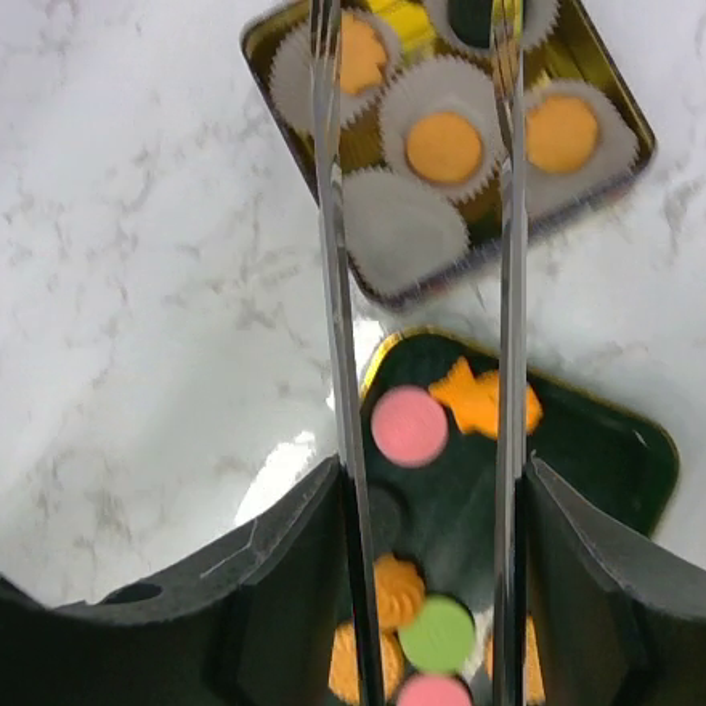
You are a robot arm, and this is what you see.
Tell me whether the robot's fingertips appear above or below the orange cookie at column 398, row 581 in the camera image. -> Above.
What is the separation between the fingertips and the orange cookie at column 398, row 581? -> About 9.1 in.
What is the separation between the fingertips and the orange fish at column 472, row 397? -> About 8.3 in.
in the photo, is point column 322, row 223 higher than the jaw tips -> Yes.
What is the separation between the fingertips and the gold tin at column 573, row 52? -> About 11.7 in.
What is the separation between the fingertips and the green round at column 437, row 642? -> About 9.9 in.
